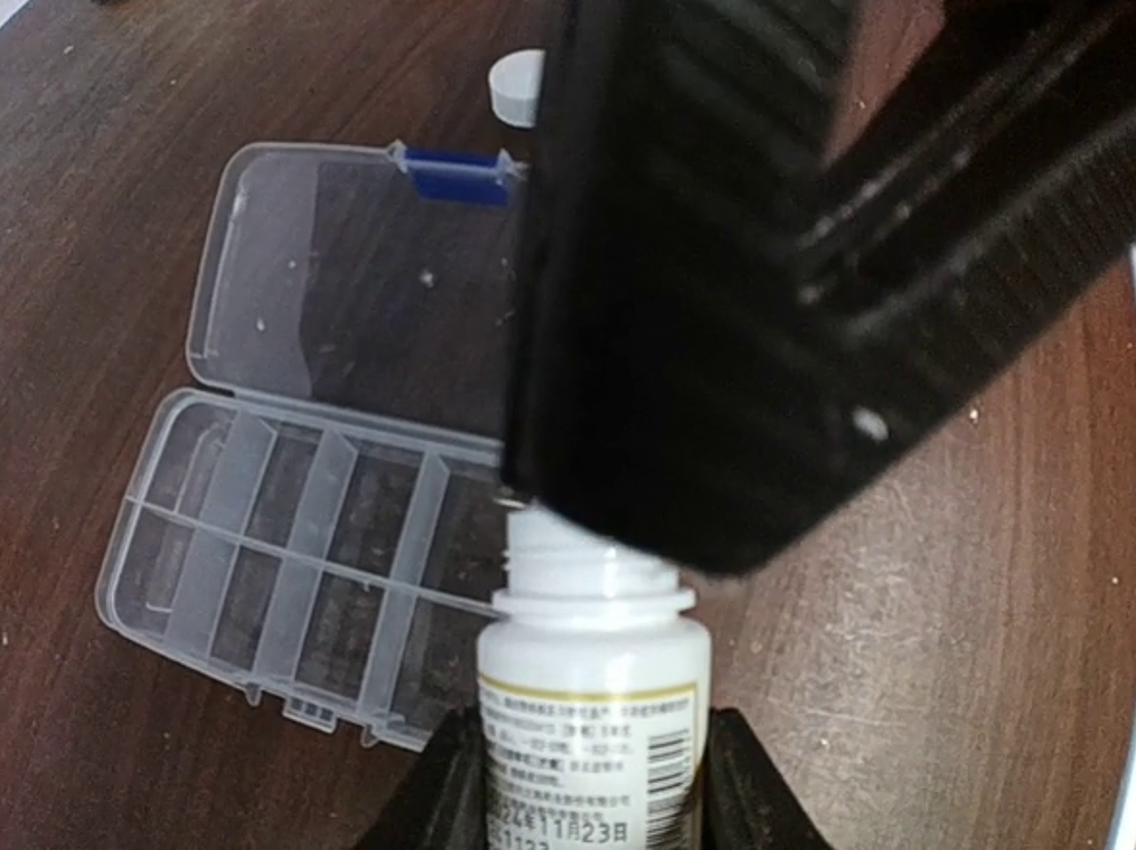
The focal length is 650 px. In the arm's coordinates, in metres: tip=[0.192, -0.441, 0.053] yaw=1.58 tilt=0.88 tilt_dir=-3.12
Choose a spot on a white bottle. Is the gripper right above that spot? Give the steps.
White bottle: at (593, 662)
Going straight down, the gripper lands at: (593, 742)
Offset right in the picture: about 0.000 m
Offset up in the picture: about 0.011 m
Picture right, in the arm's axes = (cos(yaw), sin(yaw)) = (cos(1.58), sin(1.58)) = (-0.009, 1.000)
Picture up, in the arm's axes = (-sin(yaw), cos(yaw)) = (-1.000, -0.009)
Move = offset right * picture right + offset up * picture up = 0.000 * (-0.009, 1.000) + 0.011 * (-1.000, -0.009) = (-0.011, 0.000) m
Goal = tip + move = (0.192, -0.441) + (-0.011, 0.000) = (0.181, -0.441) m
Length of the move = sqrt((-0.011)^2 + 0.000^2) = 0.011 m
Lined up (within 0.02 m)? 0.011 < 0.02, so yes
